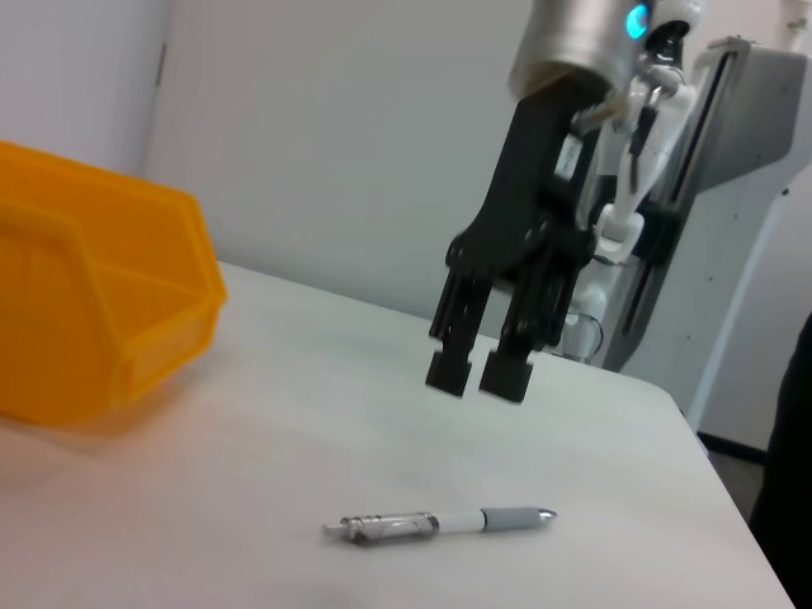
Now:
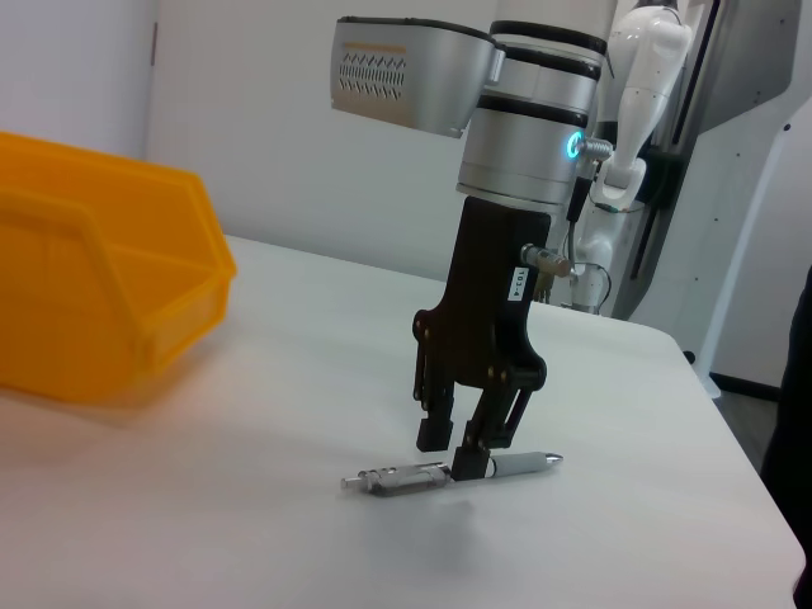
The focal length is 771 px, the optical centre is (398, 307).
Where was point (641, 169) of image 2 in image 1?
[638, 224]
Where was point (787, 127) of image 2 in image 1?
[785, 192]
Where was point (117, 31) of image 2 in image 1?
[124, 48]
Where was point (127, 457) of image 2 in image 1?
[95, 487]
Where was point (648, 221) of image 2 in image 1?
[643, 276]
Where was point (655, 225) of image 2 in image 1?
[649, 280]
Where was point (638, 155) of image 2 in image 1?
[637, 210]
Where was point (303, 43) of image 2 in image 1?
[312, 74]
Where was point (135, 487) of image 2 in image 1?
[100, 521]
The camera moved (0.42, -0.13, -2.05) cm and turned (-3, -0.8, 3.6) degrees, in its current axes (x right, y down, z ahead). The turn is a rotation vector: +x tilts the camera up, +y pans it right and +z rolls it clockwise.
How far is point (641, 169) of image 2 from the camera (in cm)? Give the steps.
Same point in image 1: (638, 224)
Lens distortion: small
With the camera's turn undone = (638, 224) rotated by (3, 0.8, -3.6) degrees = (645, 167)
Parallax in x = 645 − 641 = 4 px, too small to triangulate
Depth by eye ≈ 186.3 cm
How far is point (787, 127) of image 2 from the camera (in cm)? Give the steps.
Same point in image 1: (785, 192)
Lens distortion: small
With the camera's turn undone = (785, 192) rotated by (3, 0.8, -3.6) degrees = (793, 124)
Parallax in x = 793 − 787 = 6 px, too small to triangulate
Depth by eye ≈ 184.5 cm
